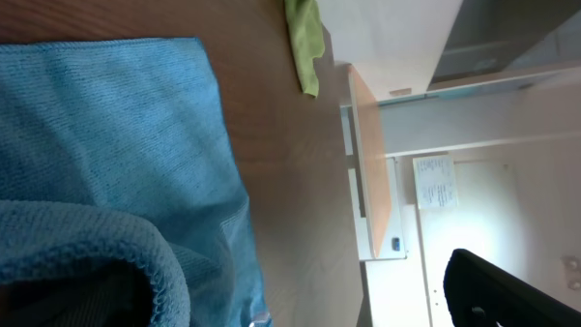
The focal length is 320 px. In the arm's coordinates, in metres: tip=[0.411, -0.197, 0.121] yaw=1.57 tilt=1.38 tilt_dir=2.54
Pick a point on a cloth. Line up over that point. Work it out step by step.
Cloth: at (115, 186)
Spot straight below the gripper: (8, 276)
Offset right in the picture ≈ 0.033 m
Offset up in the picture ≈ 0.053 m
Picture right, in the arm's axes = (cos(yaw), sin(yaw)) = (cos(1.57), sin(1.57)) = (0.001, 1.000)
Picture up, in the arm's axes = (-sin(yaw), cos(yaw)) = (-1.000, 0.001)
Move = offset right × picture right + offset up × picture up = 0.033 × (0.001, 1.000) + 0.053 × (-1.000, 0.001) = (-0.053, 0.033) m
Target = tip + move = (0.411, -0.197) + (-0.053, 0.033) = (0.358, -0.164) m
Distance to move = √((-0.053)² + 0.033²) = 0.062 m
Lined up before moving (within 0.02 m)? 0.062 ≥ 0.02, so no
